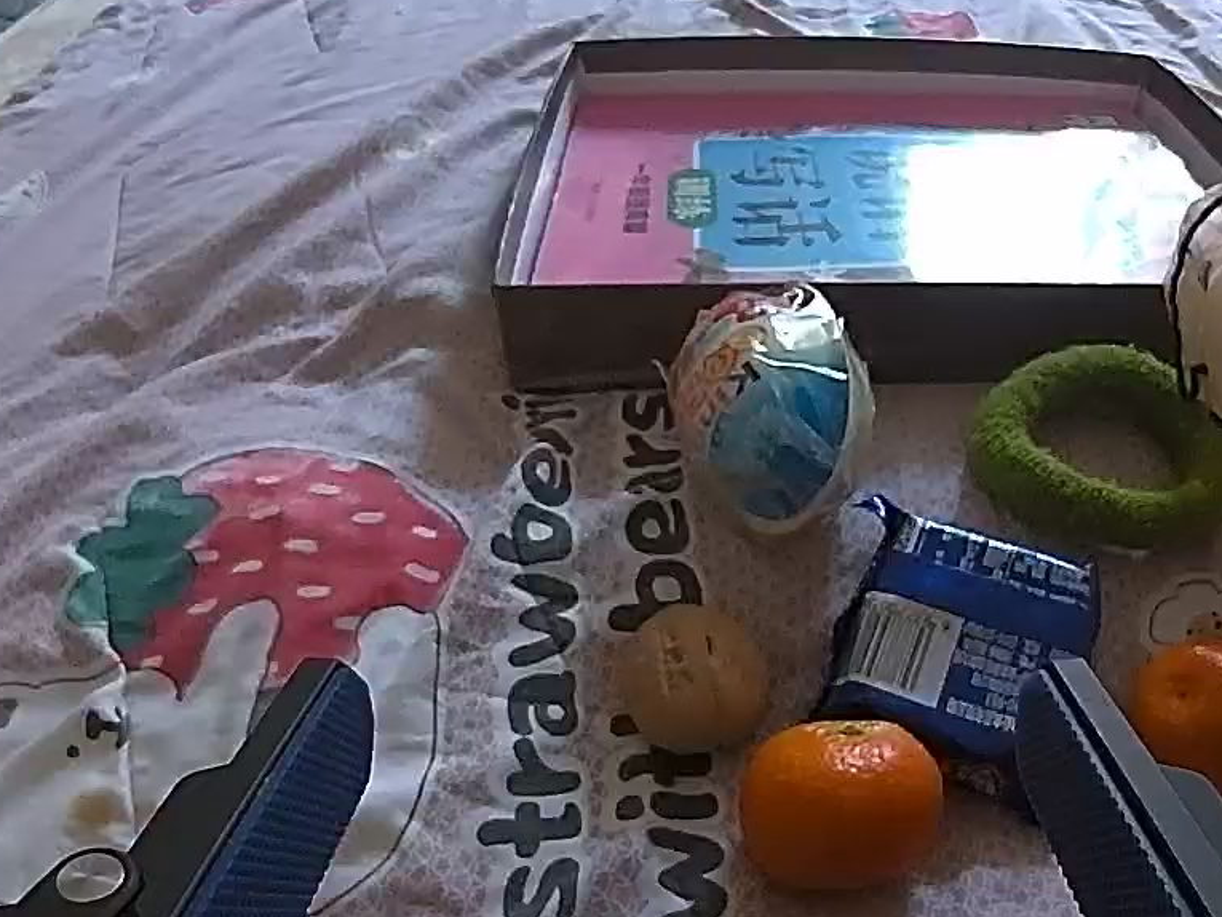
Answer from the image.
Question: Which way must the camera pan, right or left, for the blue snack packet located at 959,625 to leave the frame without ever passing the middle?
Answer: left

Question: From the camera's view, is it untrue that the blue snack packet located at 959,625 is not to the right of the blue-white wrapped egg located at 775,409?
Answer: yes

